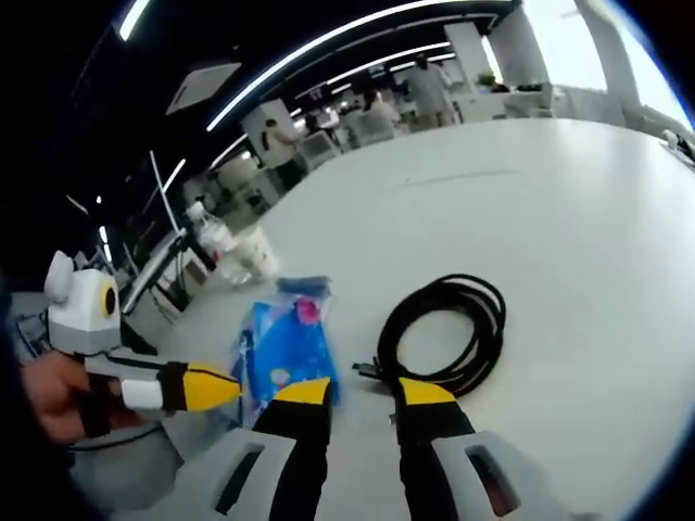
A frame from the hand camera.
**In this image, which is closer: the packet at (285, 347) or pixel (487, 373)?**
pixel (487, 373)

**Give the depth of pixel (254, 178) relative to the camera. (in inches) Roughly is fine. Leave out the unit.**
140

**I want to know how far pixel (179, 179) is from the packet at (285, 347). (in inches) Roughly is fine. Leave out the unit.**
198

